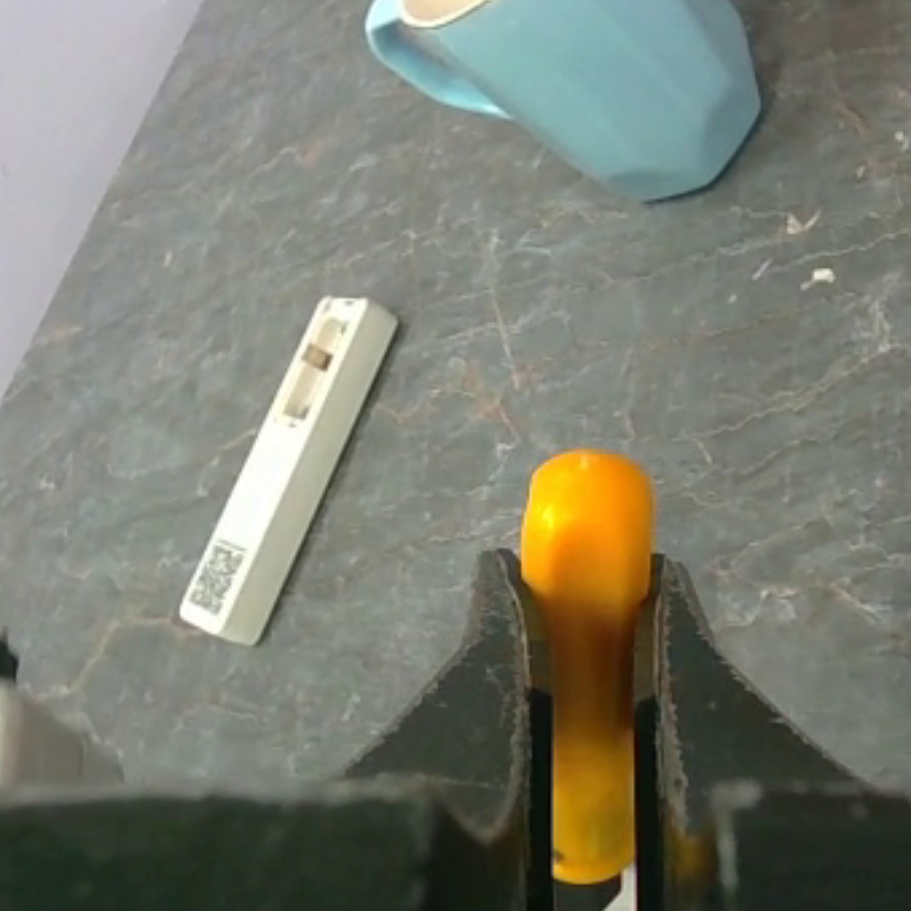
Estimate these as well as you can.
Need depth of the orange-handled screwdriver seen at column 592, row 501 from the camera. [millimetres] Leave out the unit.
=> 119
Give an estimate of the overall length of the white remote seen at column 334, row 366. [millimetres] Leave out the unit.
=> 147
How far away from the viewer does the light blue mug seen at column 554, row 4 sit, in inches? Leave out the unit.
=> 11.4
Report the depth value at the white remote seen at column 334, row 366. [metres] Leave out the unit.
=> 0.430
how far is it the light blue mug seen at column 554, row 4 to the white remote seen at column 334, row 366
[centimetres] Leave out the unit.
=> 19.2
